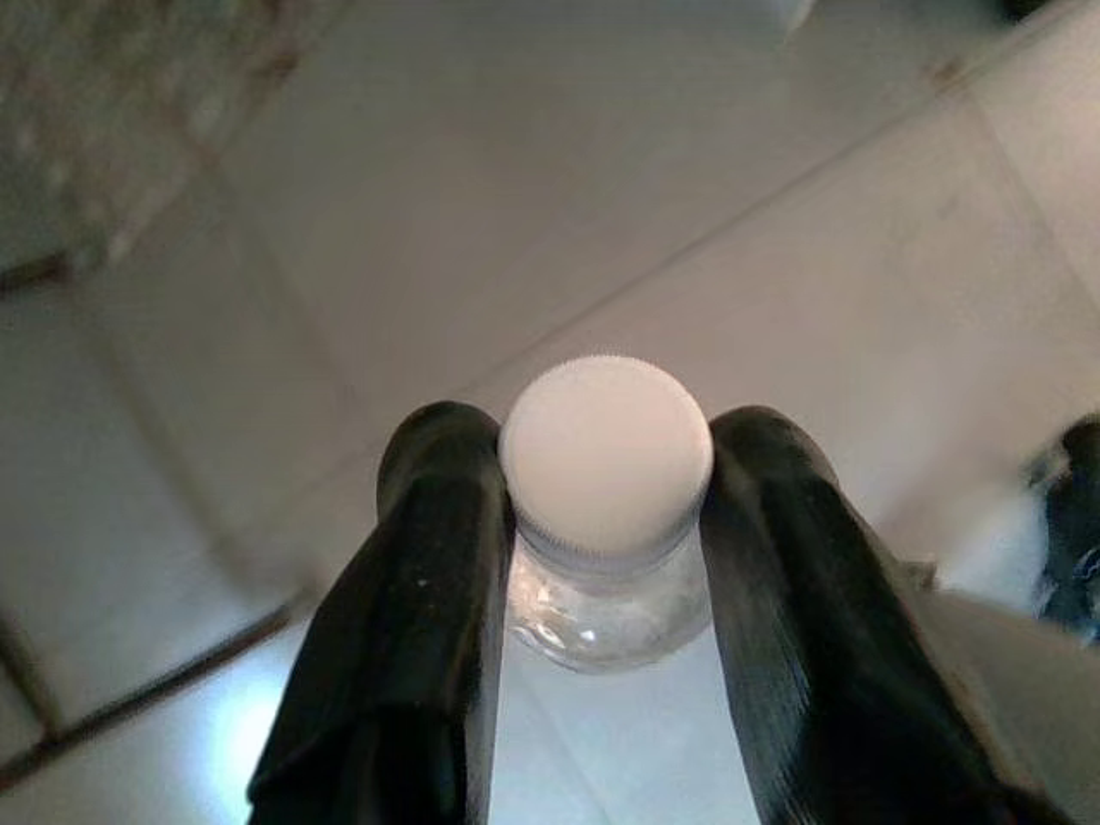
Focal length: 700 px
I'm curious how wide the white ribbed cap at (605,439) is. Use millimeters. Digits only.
26
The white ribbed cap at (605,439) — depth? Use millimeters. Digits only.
89
